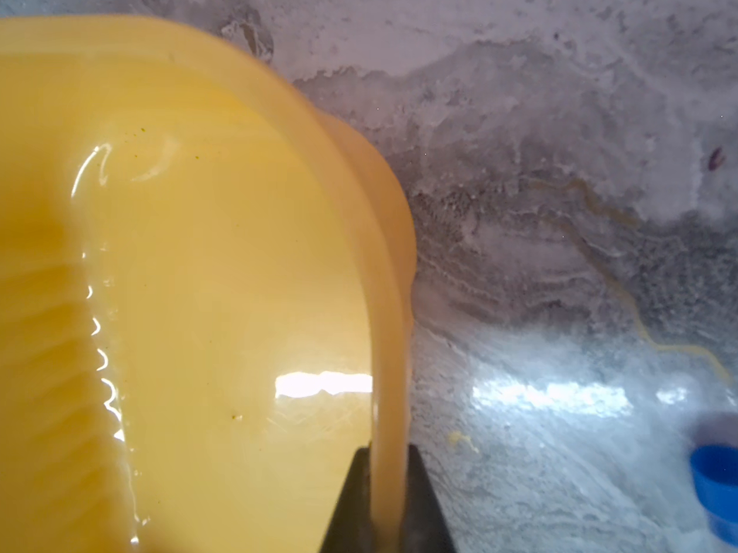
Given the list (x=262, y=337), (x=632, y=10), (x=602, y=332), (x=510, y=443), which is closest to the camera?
(x=632, y=10)

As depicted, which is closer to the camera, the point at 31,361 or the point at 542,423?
the point at 542,423

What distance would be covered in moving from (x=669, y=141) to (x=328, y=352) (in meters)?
0.117

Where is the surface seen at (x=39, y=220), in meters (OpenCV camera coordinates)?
(-0.122, -0.020, 0.149)

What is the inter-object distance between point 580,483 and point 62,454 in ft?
0.656

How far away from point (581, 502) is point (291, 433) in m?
0.105

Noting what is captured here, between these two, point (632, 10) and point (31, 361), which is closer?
point (632, 10)

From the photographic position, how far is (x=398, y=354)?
6.3 cm

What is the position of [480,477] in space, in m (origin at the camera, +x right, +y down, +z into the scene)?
(0.039, 0.064, 0.141)

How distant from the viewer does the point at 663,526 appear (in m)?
0.122

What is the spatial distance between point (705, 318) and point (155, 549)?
248mm

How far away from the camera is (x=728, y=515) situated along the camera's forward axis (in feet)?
0.330

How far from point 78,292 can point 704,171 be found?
0.216 meters

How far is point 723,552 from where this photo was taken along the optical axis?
118 mm

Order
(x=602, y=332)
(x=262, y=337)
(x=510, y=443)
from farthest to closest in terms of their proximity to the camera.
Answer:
(x=262, y=337), (x=510, y=443), (x=602, y=332)

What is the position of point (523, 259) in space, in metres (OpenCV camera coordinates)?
(0.046, -0.005, 0.114)

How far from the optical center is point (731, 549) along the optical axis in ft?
0.383

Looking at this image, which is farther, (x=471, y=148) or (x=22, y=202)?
(x=22, y=202)

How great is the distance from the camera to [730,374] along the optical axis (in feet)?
0.339

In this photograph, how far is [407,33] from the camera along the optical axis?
108 millimetres

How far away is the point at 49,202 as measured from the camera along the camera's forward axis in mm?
150

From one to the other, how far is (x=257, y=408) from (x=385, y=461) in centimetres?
10.7

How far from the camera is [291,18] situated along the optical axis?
0.119 metres
